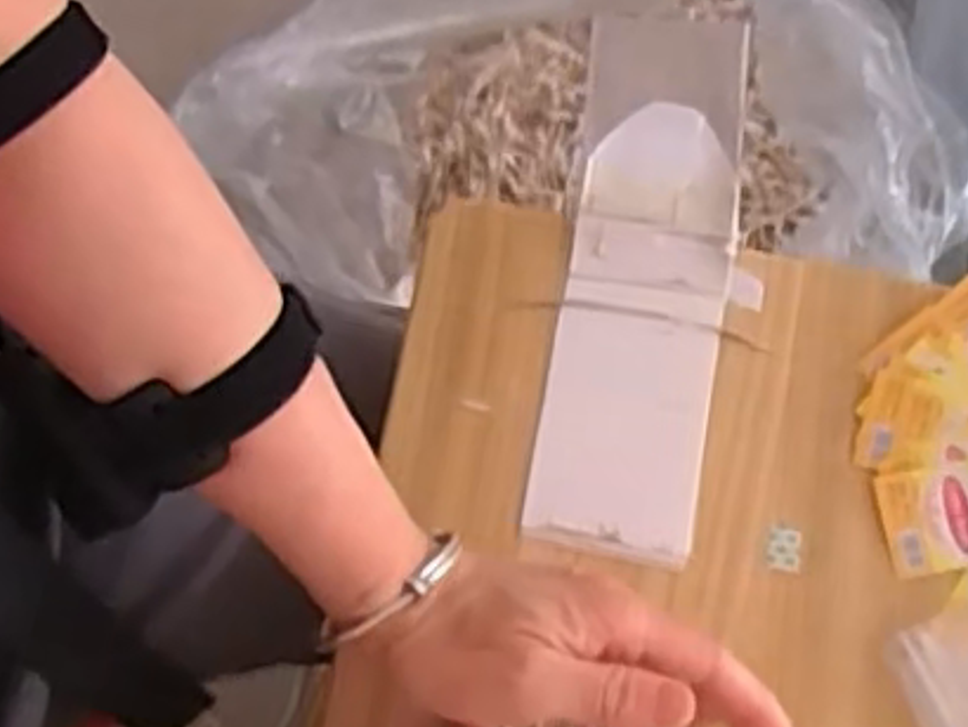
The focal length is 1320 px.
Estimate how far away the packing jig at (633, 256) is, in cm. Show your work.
Opposite edges: (686, 18), (605, 553)
Real span ≈ 21.0 cm
Span in pixels = √((686 - 605)² + (553 - 18)²) = 541 px
Depth = focal length × real span / span in pixels = 1320 × 21.0 / 541 = 51.2 cm
